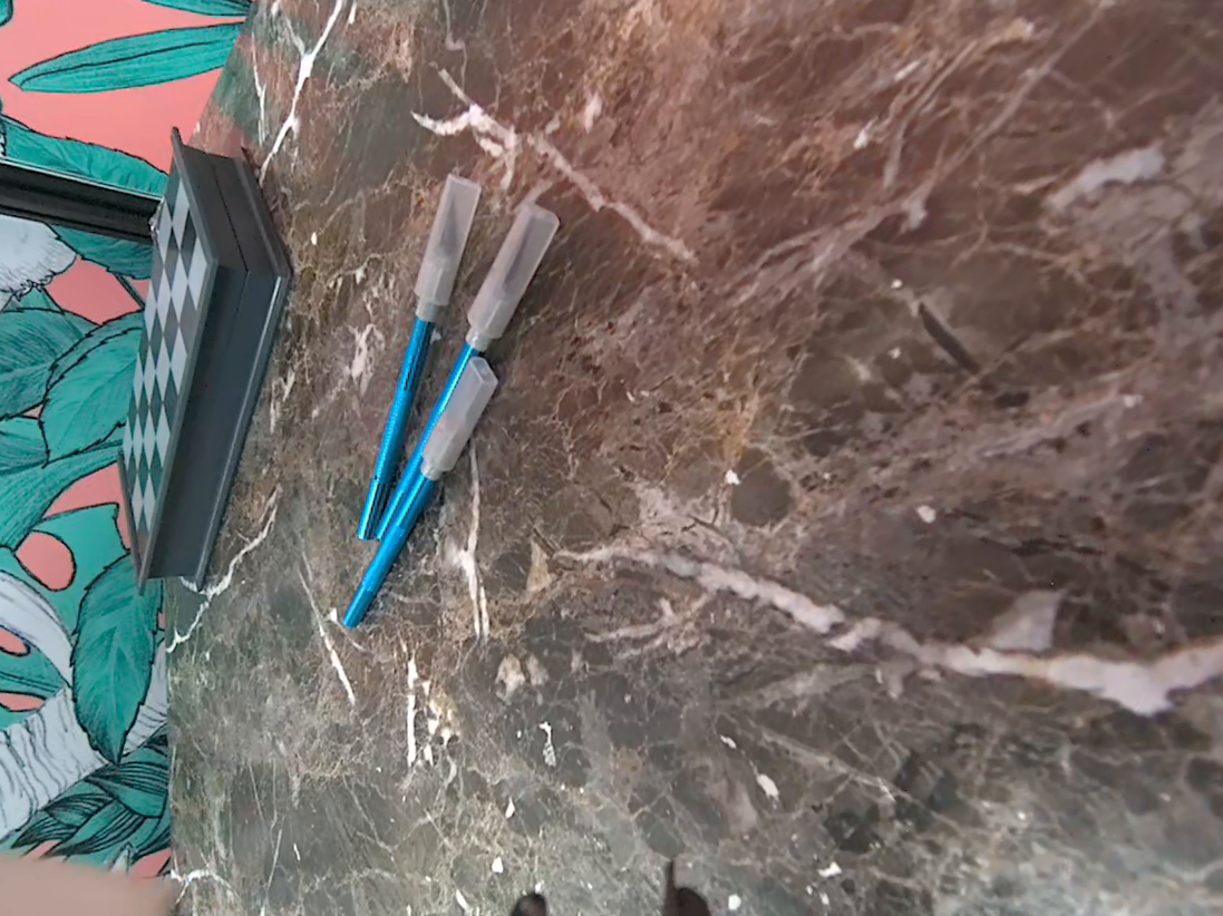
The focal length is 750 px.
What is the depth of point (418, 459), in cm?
27.6
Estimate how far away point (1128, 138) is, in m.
0.117
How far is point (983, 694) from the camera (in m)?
0.133
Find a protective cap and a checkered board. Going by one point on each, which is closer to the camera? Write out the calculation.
Protective cap: pixel (535, 225), depth ≈ 22.3 cm
Checkered board: pixel (223, 272), depth ≈ 38.1 cm
Depths: 22.3 < 38.1
Closer: protective cap
